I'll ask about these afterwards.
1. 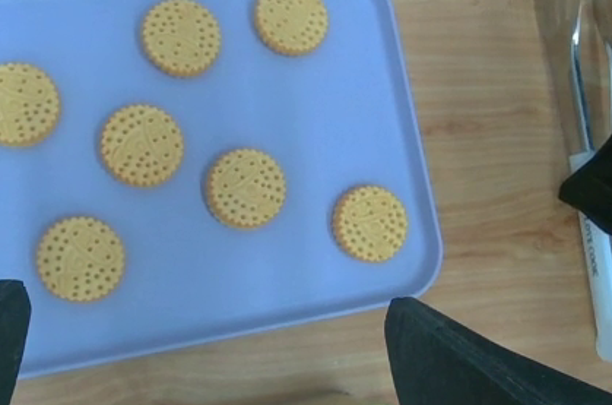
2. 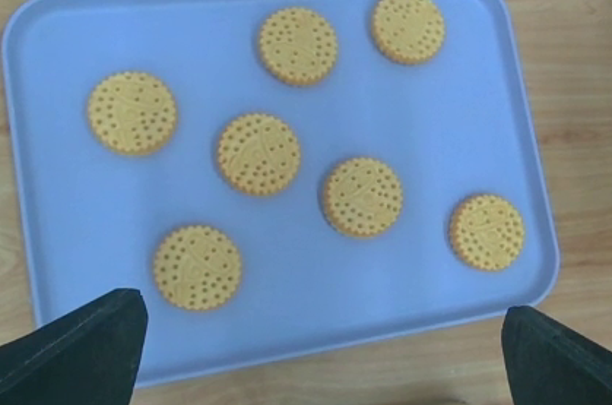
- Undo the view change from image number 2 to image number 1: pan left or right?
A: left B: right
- A
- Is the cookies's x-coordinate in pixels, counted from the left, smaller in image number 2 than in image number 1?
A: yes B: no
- B
